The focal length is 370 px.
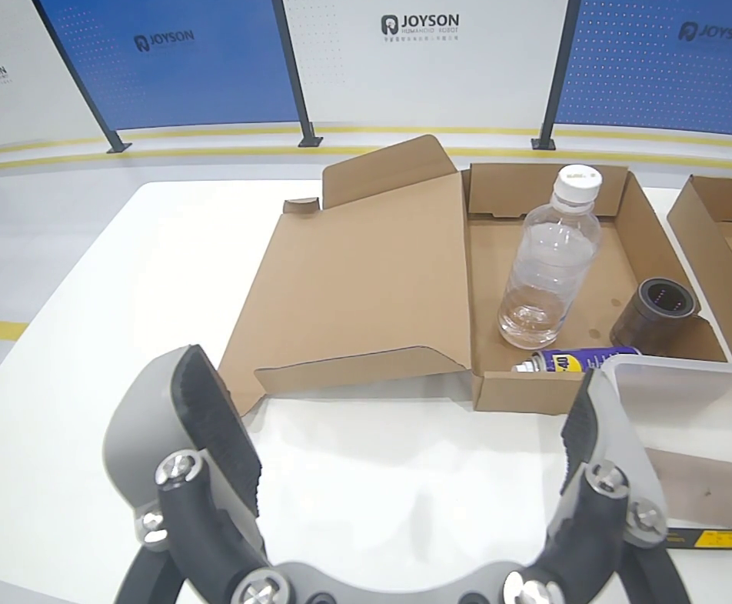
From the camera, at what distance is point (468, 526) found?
0.896 ft

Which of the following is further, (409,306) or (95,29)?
(95,29)

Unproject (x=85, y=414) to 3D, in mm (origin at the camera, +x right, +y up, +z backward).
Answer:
(-304, -120, -397)

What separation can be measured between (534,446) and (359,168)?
413 millimetres

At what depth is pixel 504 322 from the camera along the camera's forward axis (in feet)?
1.211

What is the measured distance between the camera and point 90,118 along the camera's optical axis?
280.1cm

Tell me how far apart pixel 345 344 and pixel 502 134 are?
2.371 meters

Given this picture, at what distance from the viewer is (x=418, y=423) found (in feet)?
1.111

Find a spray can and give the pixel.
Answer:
(573, 361)

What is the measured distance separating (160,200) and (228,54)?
2125mm

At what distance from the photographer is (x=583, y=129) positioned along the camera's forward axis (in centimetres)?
216.5

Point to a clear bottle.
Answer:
(553, 267)

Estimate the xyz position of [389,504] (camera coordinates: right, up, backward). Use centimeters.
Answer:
(1.9, -17.1, -29.3)

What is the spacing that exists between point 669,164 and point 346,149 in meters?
1.890

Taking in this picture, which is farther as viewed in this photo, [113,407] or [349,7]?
[349,7]

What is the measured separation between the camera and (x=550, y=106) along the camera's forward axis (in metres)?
2.115

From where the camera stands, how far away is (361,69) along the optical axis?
7.321 ft

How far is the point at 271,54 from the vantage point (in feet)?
7.445

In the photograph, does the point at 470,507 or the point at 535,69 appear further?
the point at 535,69
